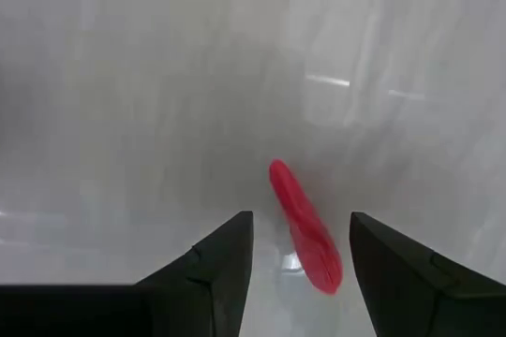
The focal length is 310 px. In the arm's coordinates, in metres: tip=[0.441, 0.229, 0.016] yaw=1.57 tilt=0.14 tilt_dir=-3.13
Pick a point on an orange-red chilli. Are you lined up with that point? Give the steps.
Orange-red chilli: pixel (305, 229)
Where the gripper would land: (305, 219)
Gap right in the image: about 0.000 m
Gap up in the image: about -0.004 m
Image right, in the arm's axes = (cos(yaw), sin(yaw)) = (cos(1.57), sin(1.57)) = (0.001, 1.000)
Image up, in the arm's axes = (-sin(yaw), cos(yaw)) = (-1.000, 0.001)
Move = gap right * image right + gap up * image up = 0.000 * (0.001, 1.000) + (-0.004) * (-1.000, 0.001) = (0.004, 0.000) m
Target = tip + move = (0.441, 0.229) + (0.004, 0.000) = (0.445, 0.229) m
Distance to move = sqrt(0.004^2 + 0.000^2) = 0.004 m
Lined up (within 0.02 m)? 0.004 < 0.02, so yes
